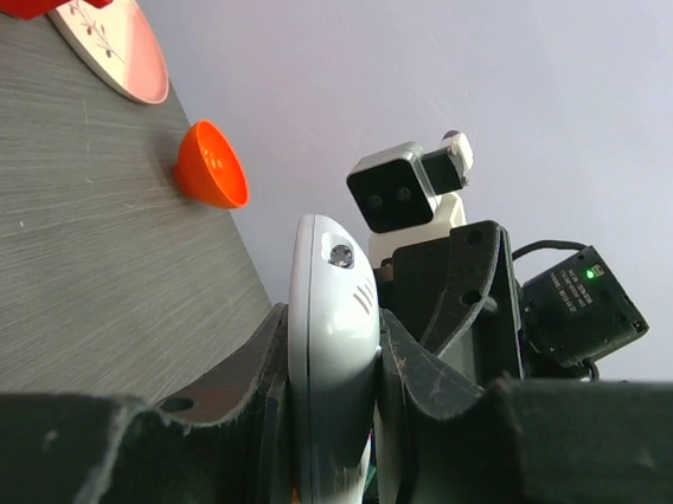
Input: what is distance of the white remote control at (331, 330) to the camera
[meters] Digits only.
Output: 0.088
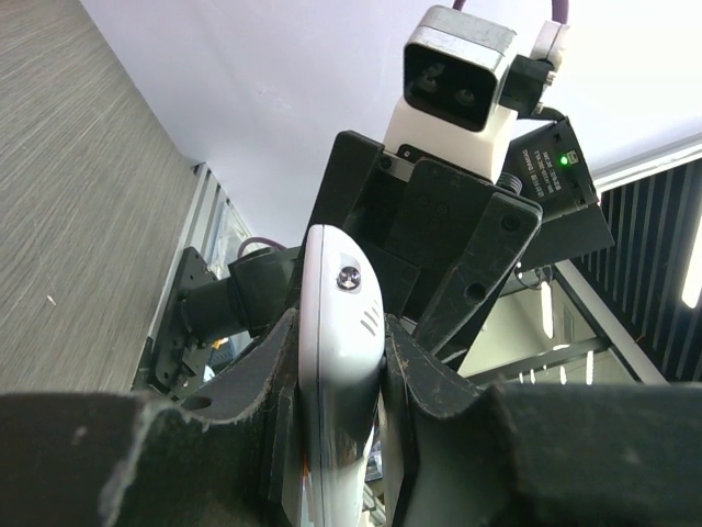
Input: what is distance of the remote control at (335, 362) to the camera
[meters] Digits only.
Output: 0.087
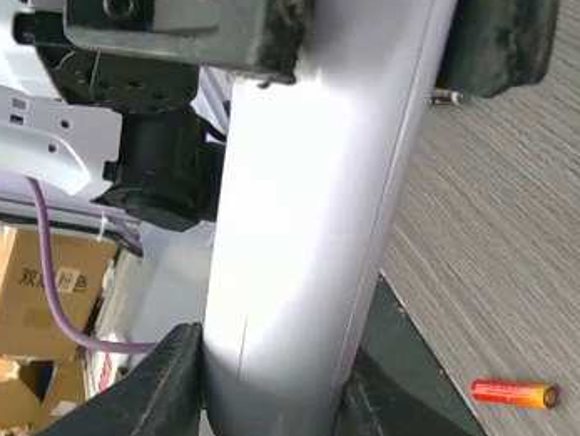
Input: what is distance of the remote at (318, 177) to the camera
[meters] Digits only.
Output: 0.091
